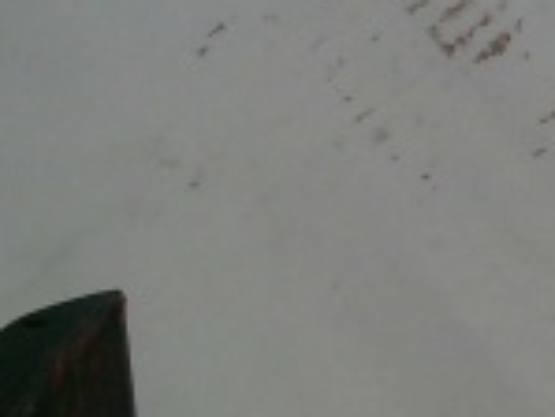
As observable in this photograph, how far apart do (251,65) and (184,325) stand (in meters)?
0.088

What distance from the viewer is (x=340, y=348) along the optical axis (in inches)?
9.44

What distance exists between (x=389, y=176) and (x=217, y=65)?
0.225 ft

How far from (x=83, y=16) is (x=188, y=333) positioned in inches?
4.55

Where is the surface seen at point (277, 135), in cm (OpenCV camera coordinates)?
(0.1, -2.3, 26.5)

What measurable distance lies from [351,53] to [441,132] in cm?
4.0

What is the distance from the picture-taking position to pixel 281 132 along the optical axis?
265 millimetres

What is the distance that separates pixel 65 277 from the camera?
261mm

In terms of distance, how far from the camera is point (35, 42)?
0.951 feet

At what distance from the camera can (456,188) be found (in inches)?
9.84

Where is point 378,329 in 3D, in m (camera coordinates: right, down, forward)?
(0.030, 0.036, 0.240)

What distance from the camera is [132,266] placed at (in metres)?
0.259

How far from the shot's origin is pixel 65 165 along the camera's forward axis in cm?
27.4

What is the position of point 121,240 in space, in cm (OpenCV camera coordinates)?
(-4.7, 1.0, 26.2)

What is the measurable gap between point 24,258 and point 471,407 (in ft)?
0.476

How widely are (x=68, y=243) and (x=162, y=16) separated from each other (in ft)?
0.270

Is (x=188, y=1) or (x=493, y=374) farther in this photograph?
(x=188, y=1)

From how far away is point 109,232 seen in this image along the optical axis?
26.4 cm

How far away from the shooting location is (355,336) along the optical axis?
0.240 m
